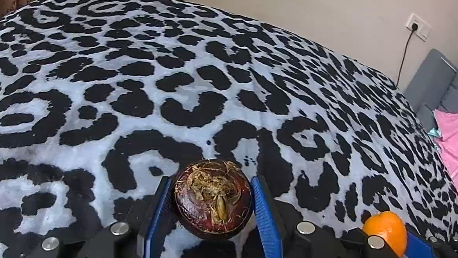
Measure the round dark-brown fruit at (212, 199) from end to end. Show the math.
Physical span ≈ 3.6 cm
Opposite edges: (176, 204), (250, 194)
Span in the image = sqrt((250 - 176)^2 + (204 - 194)^2) = 75 px
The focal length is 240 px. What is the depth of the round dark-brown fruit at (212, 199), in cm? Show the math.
Distance from the camera = focal length * physical span / span in the image = 240 * 3.6 / 75 = 11.5 cm
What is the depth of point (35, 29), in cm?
21.4
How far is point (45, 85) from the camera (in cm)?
16.8
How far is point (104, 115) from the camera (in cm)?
17.0
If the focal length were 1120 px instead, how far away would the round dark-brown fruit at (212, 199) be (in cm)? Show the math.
Distance from the camera = focal length * physical span / span in the image = 1120 * 3.6 / 75 = 53.8 cm
